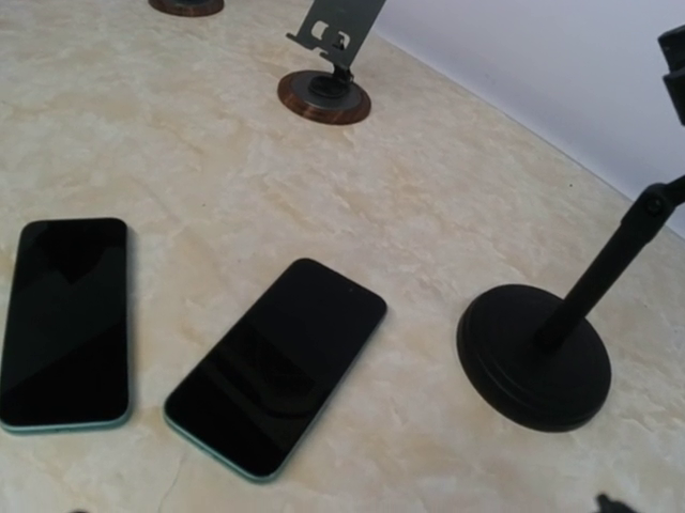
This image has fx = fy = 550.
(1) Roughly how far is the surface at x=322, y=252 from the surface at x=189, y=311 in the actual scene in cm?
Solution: 10.6 centimeters
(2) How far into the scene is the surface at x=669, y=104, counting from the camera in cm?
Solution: 50.2 centimeters
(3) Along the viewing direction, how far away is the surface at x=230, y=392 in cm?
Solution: 28.5 centimeters
